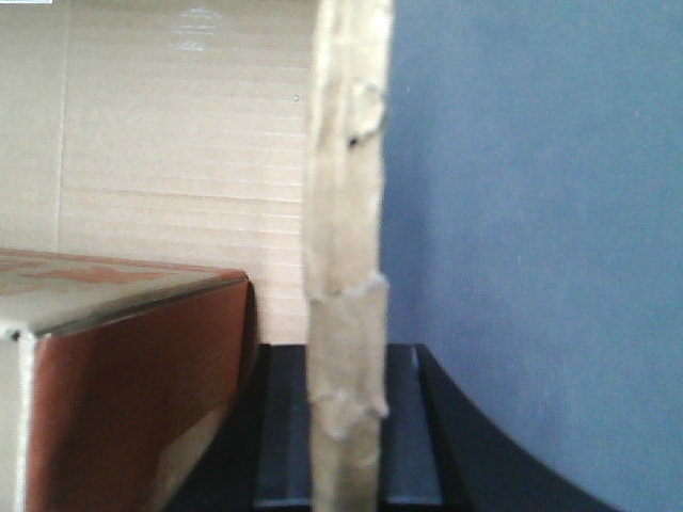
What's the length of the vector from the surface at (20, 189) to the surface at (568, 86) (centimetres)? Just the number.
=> 44.3
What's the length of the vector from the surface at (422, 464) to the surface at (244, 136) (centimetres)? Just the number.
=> 21.1
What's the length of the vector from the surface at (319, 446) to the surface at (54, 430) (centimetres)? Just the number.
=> 7.0
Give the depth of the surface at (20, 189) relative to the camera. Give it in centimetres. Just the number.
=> 27.3
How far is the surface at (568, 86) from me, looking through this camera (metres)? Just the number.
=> 0.486
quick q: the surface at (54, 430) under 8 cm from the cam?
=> nope
